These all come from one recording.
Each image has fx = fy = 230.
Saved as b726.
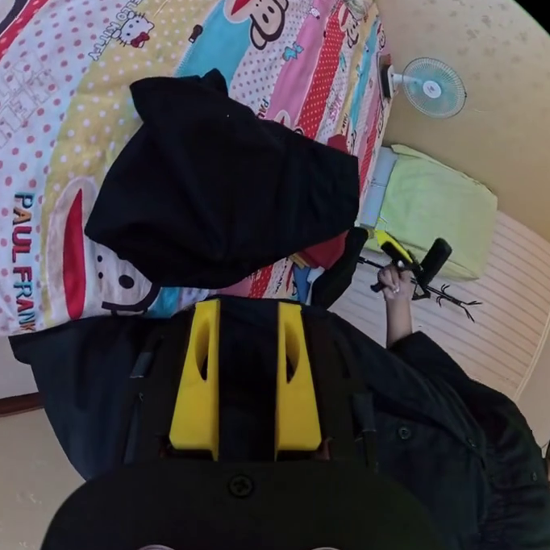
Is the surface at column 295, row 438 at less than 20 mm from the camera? no
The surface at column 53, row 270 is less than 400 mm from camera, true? yes
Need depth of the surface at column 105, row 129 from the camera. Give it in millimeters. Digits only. 174
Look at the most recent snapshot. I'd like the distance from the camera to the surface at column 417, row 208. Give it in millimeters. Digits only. 1717
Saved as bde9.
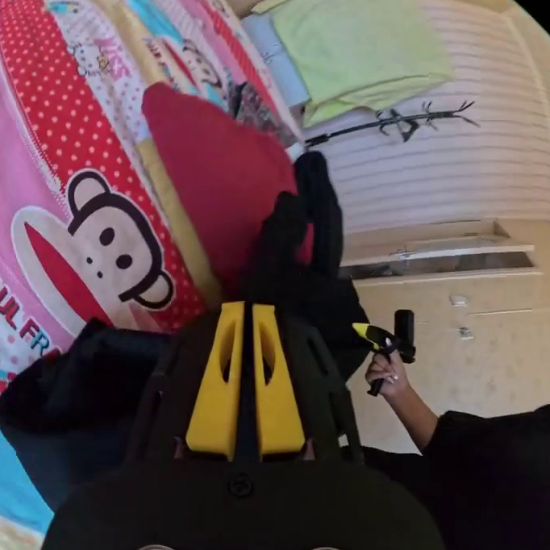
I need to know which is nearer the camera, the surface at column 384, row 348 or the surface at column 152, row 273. surface at column 152, row 273
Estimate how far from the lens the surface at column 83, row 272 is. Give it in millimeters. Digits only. 179
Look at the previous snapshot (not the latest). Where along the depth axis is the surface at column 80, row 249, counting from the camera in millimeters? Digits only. 191
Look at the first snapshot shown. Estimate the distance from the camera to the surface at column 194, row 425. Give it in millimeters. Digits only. 57
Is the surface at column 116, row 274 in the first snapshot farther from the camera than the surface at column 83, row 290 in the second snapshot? yes
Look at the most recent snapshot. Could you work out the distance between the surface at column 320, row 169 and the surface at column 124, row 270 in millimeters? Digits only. 428
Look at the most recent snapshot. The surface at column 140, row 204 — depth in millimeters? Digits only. 248
